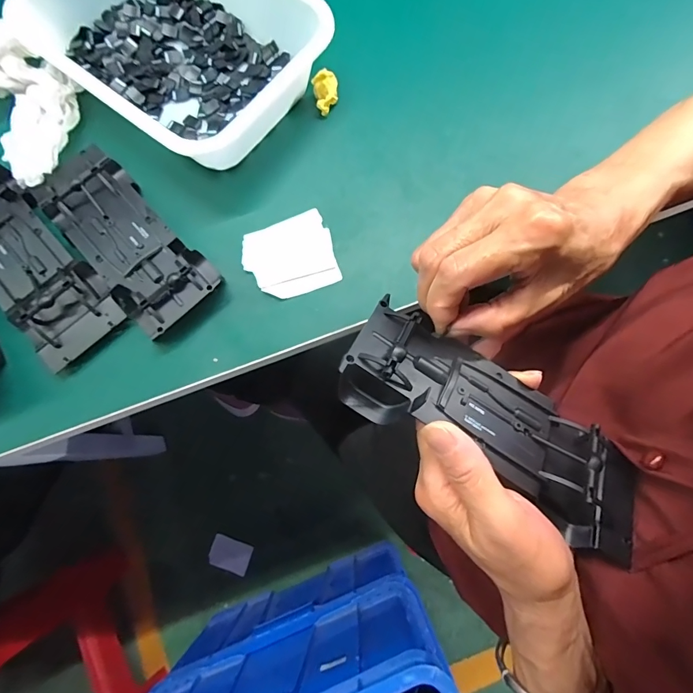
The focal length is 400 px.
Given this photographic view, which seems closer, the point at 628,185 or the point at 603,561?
the point at 603,561

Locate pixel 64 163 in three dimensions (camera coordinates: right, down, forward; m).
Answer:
(-0.254, -0.164, 0.360)

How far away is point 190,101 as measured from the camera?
1.266 feet

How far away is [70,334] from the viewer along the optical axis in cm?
32.9

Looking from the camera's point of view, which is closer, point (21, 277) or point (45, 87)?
point (21, 277)

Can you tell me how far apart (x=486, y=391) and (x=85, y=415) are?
1.017ft

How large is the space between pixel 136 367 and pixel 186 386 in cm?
4.8

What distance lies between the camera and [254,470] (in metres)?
1.010

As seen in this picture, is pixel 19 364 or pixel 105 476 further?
pixel 105 476

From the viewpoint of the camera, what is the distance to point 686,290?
0.274m

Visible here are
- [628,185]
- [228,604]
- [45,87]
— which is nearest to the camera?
[628,185]

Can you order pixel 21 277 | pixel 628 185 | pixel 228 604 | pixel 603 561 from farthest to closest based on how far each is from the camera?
pixel 228 604
pixel 21 277
pixel 628 185
pixel 603 561

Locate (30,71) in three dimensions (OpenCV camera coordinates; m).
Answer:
(-0.293, -0.255, 0.371)

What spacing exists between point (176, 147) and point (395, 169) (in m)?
0.188

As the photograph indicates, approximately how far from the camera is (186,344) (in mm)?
339

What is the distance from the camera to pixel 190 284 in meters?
0.327

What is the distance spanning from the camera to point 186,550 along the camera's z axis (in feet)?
3.135

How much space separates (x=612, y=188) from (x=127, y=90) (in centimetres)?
41.9

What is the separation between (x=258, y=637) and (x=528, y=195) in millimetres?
788

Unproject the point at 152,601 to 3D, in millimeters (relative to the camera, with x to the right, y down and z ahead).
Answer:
(-456, 598, 939)

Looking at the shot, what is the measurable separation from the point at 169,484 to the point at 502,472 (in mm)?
956

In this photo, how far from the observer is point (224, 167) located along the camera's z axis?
0.371m

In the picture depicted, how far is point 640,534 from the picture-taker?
0.744 feet
